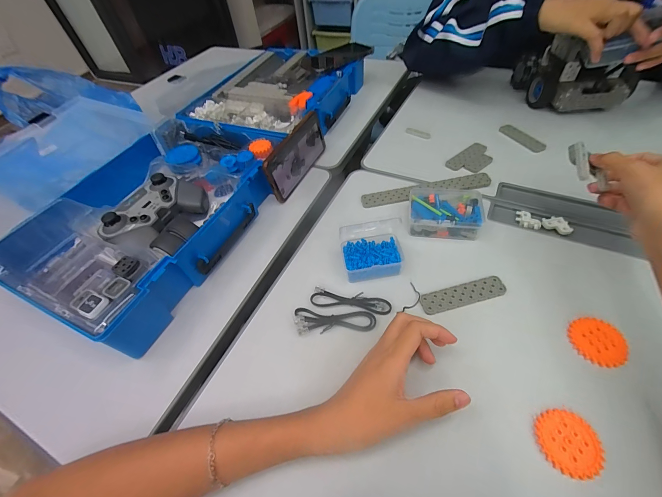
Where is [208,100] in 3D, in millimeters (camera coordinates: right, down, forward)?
(-248, -298, 599)

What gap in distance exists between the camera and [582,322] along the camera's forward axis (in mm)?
319

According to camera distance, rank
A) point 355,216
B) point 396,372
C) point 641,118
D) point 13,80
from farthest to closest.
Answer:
point 13,80 > point 641,118 > point 355,216 > point 396,372

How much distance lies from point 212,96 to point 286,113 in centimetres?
17.0

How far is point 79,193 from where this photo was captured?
468 millimetres

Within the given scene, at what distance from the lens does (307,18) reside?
193.0 cm

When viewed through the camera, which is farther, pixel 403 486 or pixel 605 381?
pixel 605 381

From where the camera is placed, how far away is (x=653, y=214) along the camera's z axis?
0.28m

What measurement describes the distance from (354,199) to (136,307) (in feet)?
1.05

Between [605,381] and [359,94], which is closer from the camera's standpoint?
[605,381]

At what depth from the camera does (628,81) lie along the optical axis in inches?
21.43

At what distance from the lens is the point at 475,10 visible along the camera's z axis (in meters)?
0.57

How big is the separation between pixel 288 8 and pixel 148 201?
243.8 cm

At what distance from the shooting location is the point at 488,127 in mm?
556

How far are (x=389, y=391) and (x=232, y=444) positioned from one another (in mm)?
137

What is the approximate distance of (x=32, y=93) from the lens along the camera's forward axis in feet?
2.11

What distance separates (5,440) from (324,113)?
1.36 m

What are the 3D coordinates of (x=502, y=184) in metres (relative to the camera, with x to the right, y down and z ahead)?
(0.267, -0.099, 0.465)

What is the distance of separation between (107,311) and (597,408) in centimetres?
48.6

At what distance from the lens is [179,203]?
44.4 cm

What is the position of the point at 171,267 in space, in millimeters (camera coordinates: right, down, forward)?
(-186, 22, 345)

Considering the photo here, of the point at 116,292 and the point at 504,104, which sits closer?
the point at 116,292

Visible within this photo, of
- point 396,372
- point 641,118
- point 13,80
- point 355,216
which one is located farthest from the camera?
point 13,80
